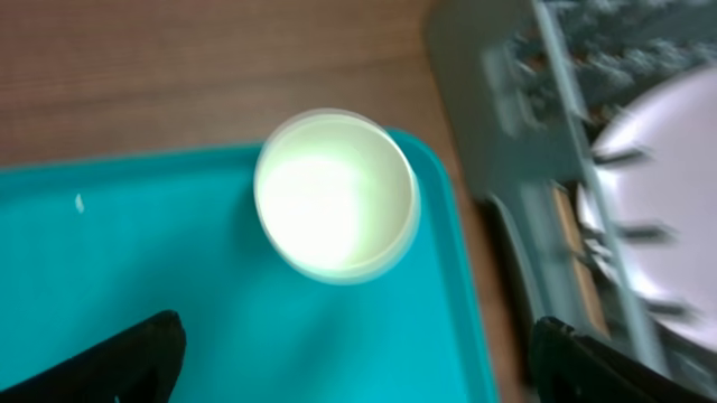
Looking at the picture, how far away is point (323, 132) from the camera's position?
0.177 m

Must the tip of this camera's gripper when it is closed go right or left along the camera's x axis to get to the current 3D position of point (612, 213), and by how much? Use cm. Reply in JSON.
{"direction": "right", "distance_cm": 14.4}

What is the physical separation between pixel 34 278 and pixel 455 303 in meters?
0.265

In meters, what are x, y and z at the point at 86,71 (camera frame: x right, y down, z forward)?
(-0.172, -0.083, 0.226)

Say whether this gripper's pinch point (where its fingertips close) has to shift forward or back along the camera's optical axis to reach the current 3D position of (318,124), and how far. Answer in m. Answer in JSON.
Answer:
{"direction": "forward", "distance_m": 0.078}

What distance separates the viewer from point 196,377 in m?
0.217

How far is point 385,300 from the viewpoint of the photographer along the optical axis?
0.858 feet

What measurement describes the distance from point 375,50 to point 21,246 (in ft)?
0.871

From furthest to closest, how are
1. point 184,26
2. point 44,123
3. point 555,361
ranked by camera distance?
point 184,26, point 44,123, point 555,361

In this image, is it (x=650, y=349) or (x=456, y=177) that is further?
(x=456, y=177)

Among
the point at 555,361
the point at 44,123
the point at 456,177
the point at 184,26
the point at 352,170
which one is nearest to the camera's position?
the point at 555,361

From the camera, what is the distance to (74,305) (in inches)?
8.03

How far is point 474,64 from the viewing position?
0.266 m

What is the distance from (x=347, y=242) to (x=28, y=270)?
0.592 ft

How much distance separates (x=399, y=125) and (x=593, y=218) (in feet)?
0.487

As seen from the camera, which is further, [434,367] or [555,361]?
[434,367]

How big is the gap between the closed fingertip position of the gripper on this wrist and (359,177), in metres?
0.105

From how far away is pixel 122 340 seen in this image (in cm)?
7.4

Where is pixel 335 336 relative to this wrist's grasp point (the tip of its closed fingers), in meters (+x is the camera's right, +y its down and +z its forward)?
(-0.016, 0.057, 0.152)

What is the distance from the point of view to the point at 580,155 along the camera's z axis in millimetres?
206

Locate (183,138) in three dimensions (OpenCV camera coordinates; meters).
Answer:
(-0.116, -0.042, 0.238)

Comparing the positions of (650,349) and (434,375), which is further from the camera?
(434,375)

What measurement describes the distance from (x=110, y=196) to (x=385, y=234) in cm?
16.8

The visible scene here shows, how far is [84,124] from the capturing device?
221 mm

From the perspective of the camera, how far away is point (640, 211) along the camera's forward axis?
0.265 meters

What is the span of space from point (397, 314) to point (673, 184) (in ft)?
0.705

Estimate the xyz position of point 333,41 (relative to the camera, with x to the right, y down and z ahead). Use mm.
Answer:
(-21, -125, 282)
